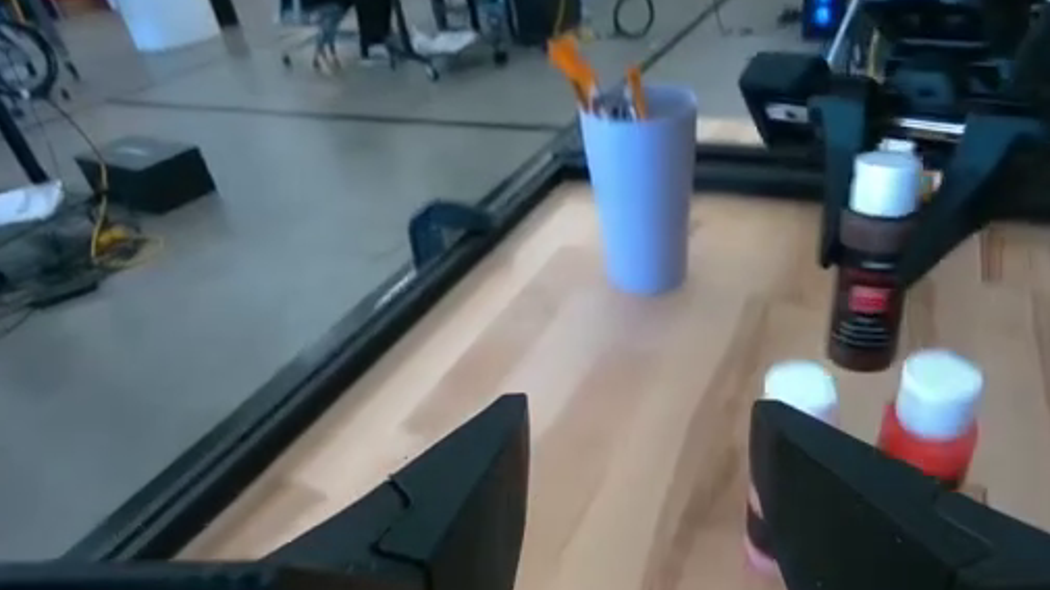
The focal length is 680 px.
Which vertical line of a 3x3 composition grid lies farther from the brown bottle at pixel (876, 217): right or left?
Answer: Left
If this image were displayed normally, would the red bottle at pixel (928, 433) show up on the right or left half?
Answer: Right
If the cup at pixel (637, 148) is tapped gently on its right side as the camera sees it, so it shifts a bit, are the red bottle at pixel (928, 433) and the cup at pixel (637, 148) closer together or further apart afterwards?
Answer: Further apart
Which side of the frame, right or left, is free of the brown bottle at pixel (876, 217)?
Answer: Left
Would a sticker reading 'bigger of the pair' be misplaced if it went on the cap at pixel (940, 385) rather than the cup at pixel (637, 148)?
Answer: Yes
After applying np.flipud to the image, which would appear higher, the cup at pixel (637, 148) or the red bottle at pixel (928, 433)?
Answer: The red bottle
